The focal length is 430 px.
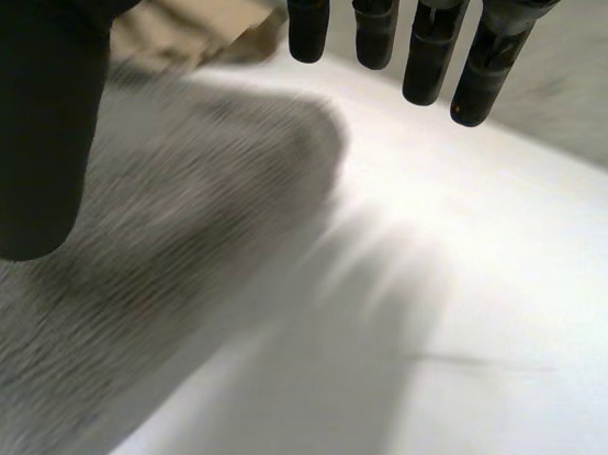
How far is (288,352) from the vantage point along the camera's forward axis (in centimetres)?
18.2

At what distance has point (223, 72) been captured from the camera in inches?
18.33

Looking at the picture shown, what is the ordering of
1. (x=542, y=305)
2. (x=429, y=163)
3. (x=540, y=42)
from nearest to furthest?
1. (x=542, y=305)
2. (x=429, y=163)
3. (x=540, y=42)

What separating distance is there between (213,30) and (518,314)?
0.392m

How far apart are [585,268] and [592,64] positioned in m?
0.362

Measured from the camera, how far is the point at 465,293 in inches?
9.86

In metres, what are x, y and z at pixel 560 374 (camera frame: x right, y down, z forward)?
(0.126, 0.072, 0.216)

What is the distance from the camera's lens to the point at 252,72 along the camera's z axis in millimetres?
498

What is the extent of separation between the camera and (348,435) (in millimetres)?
159

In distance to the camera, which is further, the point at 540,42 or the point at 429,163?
the point at 540,42

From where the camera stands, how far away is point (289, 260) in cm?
23.2

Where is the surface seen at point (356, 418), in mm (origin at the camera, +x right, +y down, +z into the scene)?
(20, 73, 166)

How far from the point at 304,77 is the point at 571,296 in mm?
392

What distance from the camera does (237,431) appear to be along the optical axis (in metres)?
0.148

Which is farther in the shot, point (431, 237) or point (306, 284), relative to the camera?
point (431, 237)

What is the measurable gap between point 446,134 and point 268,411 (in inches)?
16.75

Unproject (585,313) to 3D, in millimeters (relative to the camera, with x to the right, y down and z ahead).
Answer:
(171, 52, 266)

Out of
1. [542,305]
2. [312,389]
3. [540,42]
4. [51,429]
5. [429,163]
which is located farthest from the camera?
[540,42]

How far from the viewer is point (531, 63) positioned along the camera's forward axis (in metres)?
0.575

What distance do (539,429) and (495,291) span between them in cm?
9.1

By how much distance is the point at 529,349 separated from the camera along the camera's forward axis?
0.225m

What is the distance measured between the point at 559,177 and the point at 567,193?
0.049 meters

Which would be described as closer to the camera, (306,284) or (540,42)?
(306,284)
